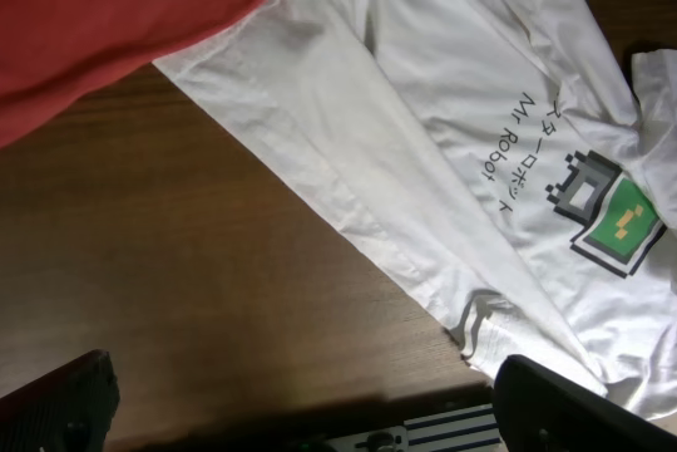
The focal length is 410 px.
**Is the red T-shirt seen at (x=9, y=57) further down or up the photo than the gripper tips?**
up

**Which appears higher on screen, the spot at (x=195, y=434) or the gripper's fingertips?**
the gripper's fingertips

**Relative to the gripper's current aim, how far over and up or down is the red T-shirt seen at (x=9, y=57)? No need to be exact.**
219 mm left, 60 mm up

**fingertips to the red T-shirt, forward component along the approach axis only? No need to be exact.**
247 mm

